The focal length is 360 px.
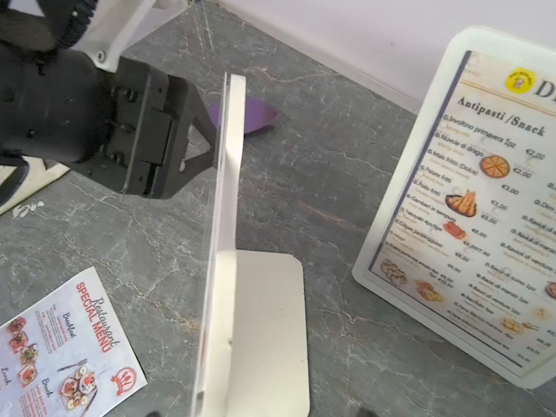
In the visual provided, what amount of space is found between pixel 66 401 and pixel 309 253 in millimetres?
265

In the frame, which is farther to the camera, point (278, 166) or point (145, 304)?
point (278, 166)

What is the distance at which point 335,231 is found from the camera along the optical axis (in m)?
0.39

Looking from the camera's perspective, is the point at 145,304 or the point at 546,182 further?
the point at 145,304

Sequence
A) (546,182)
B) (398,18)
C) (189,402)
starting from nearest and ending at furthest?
(546,182) → (189,402) → (398,18)

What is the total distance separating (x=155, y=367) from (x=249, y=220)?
17.0cm

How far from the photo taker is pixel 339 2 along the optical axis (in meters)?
0.49

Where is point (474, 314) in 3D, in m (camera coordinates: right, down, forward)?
(0.157, 0.081, 0.294)

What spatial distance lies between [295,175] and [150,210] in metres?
0.17

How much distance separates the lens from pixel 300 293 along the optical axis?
0.35 meters

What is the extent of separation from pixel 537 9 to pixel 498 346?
28.4cm

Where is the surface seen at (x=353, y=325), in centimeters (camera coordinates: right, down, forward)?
(7.0, 10.3, 33.5)

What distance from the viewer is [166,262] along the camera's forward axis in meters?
0.37

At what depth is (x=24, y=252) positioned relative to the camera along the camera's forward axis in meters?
0.39

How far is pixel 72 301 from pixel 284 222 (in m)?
0.24

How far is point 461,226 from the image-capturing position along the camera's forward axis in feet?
0.87

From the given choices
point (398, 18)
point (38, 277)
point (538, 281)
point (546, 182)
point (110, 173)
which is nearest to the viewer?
point (110, 173)

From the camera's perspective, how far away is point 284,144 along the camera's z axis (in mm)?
457

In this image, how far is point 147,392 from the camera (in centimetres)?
30.6

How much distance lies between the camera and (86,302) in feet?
1.15

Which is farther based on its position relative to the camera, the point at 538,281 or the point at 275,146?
the point at 275,146

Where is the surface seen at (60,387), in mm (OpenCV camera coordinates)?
(-202, 155, 310)

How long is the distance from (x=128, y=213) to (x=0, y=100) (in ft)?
0.92
